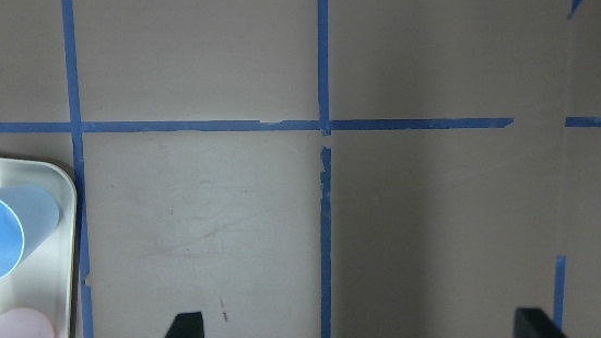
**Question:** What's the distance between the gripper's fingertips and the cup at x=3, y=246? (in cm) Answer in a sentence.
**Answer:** The separation between the fingertips and the cup at x=3, y=246 measures 43.6 centimeters.

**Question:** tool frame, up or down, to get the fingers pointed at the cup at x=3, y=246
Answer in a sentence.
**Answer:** To aim directly at the cup at x=3, y=246, the end effector must shift, in its own frame, down.

